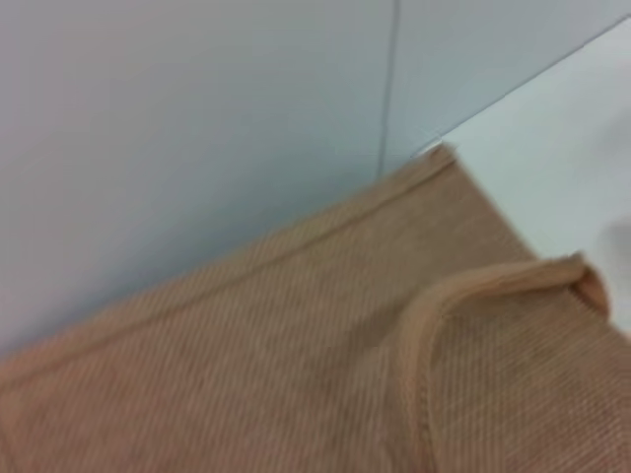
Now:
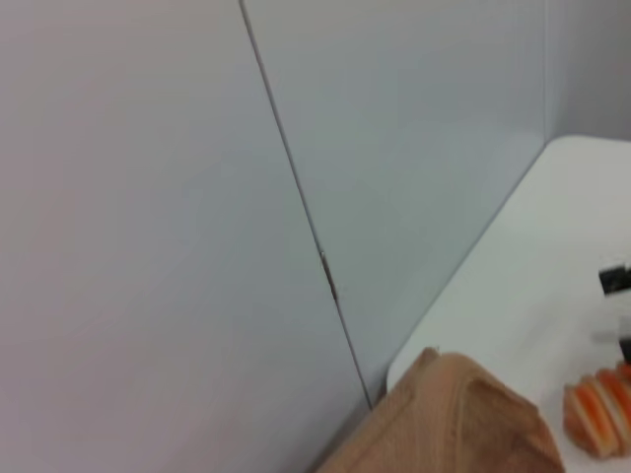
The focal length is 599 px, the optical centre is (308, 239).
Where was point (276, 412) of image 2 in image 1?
[251, 129]
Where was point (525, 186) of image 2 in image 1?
[608, 32]
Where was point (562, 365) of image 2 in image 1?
[628, 206]
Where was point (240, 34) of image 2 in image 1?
out of view
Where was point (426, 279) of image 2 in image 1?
[475, 78]
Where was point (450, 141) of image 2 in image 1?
out of view
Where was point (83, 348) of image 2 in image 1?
out of view
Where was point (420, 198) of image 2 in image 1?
out of view
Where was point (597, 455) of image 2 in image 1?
out of view
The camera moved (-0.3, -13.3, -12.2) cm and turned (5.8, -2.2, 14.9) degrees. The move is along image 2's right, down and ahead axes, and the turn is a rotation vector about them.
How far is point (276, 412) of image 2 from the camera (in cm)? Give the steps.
In image 1: (251, 129)
Lens distortion: small
Corrected for the turn = (251, 129) rotated by (-5.8, 2.2, -14.9) degrees = (256, 205)
Disparity in y = 205 - 412 = -207 px
Pixels from centre = 205 - 239 = -34 px
Depth = (focal length · move down - pixels from centre · move ahead) / disparity = (599 · (-13.3) - (-34) · (-12.2)) / (-207) = (-7966.7 - 414.8) / (-207) = -8381.5 / (-207) = 40.5 cm
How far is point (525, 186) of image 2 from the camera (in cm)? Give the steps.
In image 1: (608, 32)
Lens distortion: small
Corrected for the turn = (608, 32) rotated by (-5.8, 2.2, -14.9) degrees = (571, 23)
Disparity in y = 23 - 186 = -163 px
Pixels from centre = 23 - 239 = -216 px
Depth = (focal length · move down - pixels from centre · move ahead) / disparity = (599 · (-13.3) - (-216) · (-12.2)) / (-163) = (-7966.7 - 2635.2) / (-163) = -10601.9 / (-163) = 65.0 cm
